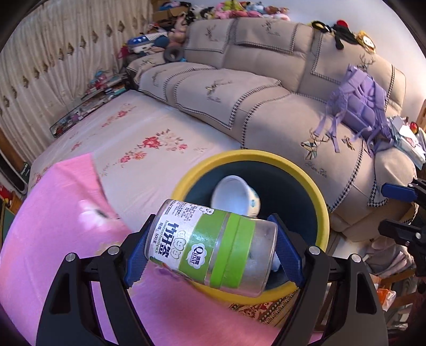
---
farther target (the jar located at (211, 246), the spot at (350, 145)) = spot at (350, 145)
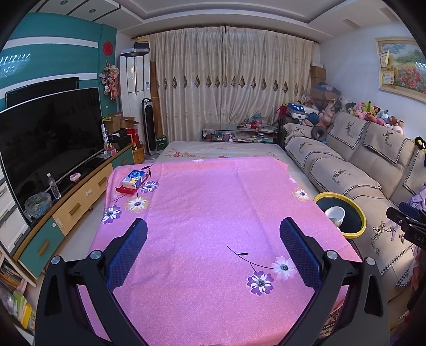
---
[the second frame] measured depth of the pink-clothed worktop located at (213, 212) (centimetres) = 38.7
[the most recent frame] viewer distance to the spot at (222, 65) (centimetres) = 236.0
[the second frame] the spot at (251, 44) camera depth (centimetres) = 207.9
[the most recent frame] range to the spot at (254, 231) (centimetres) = 33.1
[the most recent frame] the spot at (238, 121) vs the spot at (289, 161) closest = spot at (289, 161)
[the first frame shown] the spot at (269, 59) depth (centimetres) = 94.6
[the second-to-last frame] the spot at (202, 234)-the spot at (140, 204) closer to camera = spot at (202, 234)
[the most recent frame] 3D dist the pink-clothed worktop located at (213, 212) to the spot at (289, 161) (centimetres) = 184.6
